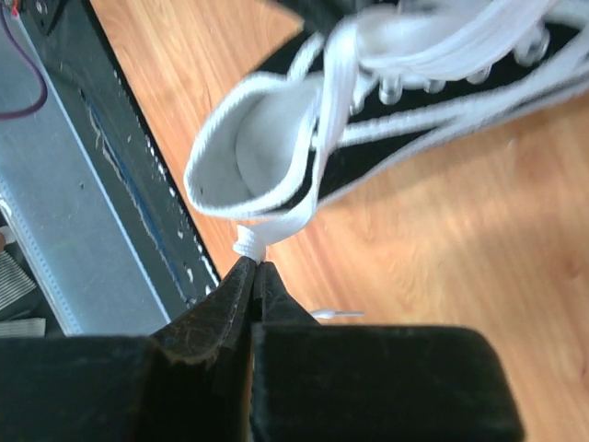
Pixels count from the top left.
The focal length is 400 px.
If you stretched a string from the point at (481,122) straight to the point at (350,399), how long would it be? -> 14.3 cm
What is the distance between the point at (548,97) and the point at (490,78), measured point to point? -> 2.4 cm
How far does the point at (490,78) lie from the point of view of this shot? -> 13.4 cm
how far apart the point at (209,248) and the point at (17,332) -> 75.0 cm
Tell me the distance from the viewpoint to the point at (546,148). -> 17.7 cm
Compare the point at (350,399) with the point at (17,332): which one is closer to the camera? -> The point at (350,399)
